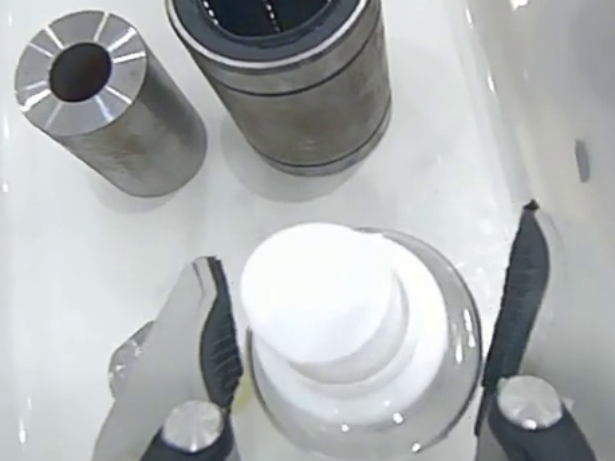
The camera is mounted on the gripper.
Input: Which sits in front relative to the camera, the steel cylinder or the larger dark bearing sleeve?
Output: the larger dark bearing sleeve
Input: Please work out how wide the steel cylinder is. Give it in cm.
Output: 3.5 cm
Input: Roughly how long would you say the steel cylinder is? Give it in cm.
Output: 5.9 cm
